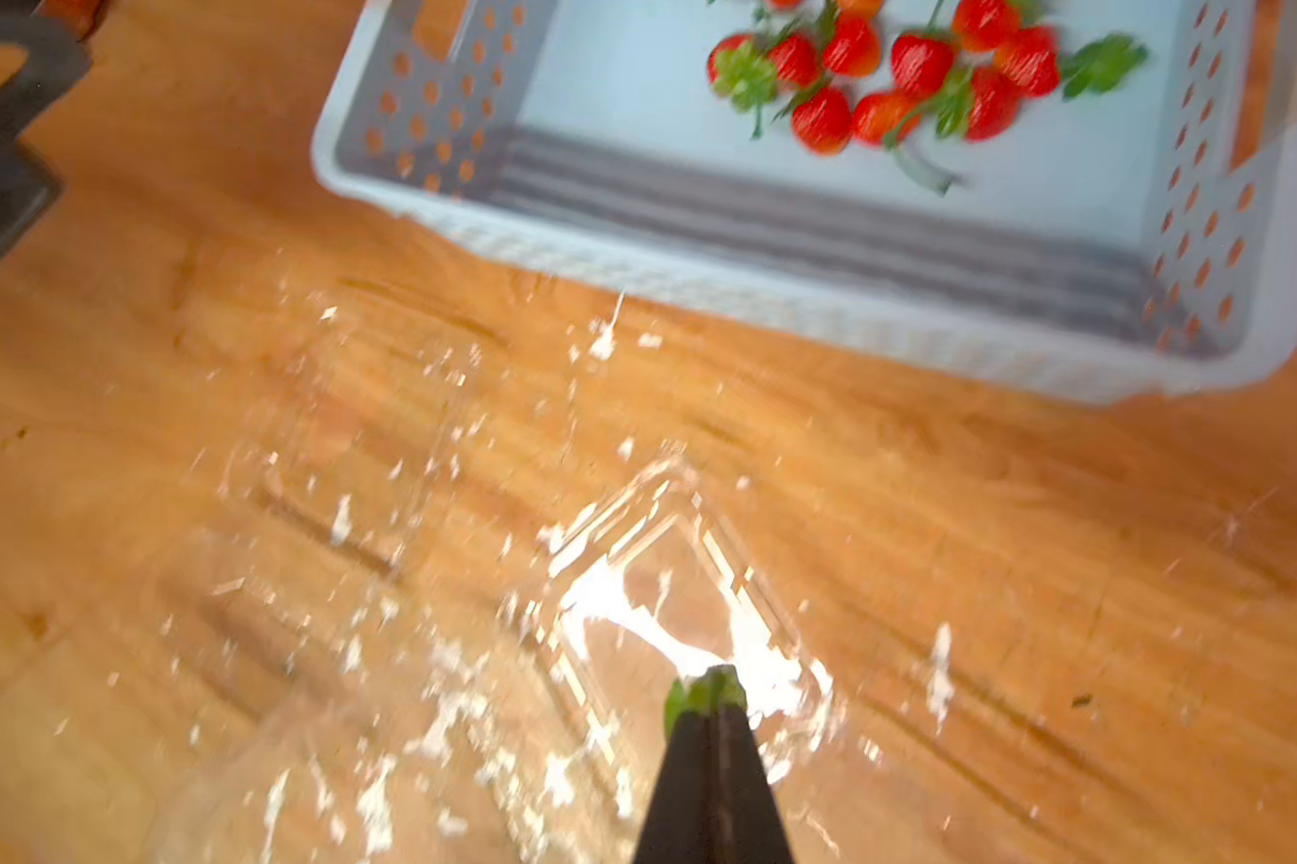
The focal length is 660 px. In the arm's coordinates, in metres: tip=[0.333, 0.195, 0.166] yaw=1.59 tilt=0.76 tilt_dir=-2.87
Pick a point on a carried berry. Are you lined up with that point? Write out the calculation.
Carried berry: at (853, 53)
Where the gripper would land if lowered vertically: (815, 641)
Offset right in the image ≈ 0.023 m
Offset up in the image ≈ 0.216 m
Image right, in the arm's axes = (cos(yaw), sin(yaw)) = (cos(1.59), sin(1.59)) = (-0.019, 1.000)
Image up, in the arm's axes = (-sin(yaw), cos(yaw)) = (-1.000, -0.019)
Move = offset right × image right + offset up × image up = 0.023 × (-0.019, 1.000) + 0.216 × (-1.000, -0.019) = (-0.216, 0.019) m
Goal = tip + move = (0.333, 0.195) + (-0.216, 0.019) = (0.117, 0.214) m
Length of the move = √((-0.216)² + 0.019²) = 0.217 m
Lined up (within 0.02 m)? 0.217 ≥ 0.02, so no
